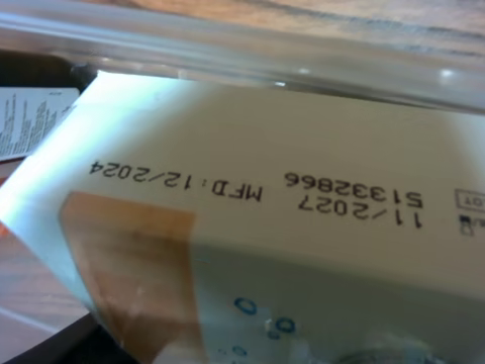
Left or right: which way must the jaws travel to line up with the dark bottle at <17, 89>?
left
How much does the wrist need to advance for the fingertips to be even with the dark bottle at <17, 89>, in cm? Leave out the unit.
7.3
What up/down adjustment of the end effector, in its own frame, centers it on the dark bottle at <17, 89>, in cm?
up: 4.8
